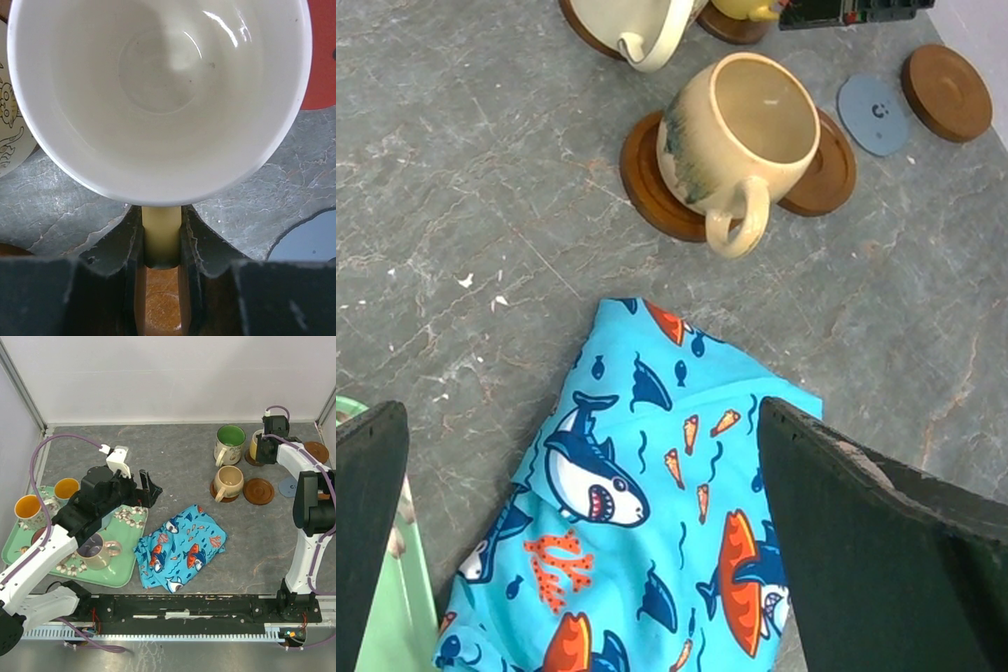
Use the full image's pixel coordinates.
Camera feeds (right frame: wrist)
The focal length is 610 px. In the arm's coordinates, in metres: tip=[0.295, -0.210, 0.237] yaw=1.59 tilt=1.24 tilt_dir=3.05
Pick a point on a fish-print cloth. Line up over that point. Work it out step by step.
Fish-print cloth: pixel (643, 560)
Going straight down, the gripper lands at: (458, 492)
Offset right in the image ≈ 0.093 m
Offset up in the image ≈ -0.038 m
Image right, in the arm's axes = (cos(yaw), sin(yaw)) = (cos(1.59), sin(1.59)) = (-0.019, 1.000)
Image up, in the arm's axes = (-sin(yaw), cos(yaw)) = (-1.000, -0.019)
Move = offset right * image right + offset up * image up = 0.093 * (-0.019, 1.000) + (-0.038) * (-1.000, -0.019) = (0.036, 0.094) m
New position = tip + move = (0.295, -0.210) + (0.036, 0.094) = (0.331, -0.116) m
Length of the move = sqrt(0.036^2 + 0.094^2) = 0.101 m
Lined up before moving (within 0.02 m)? 0.101 >= 0.02, so no
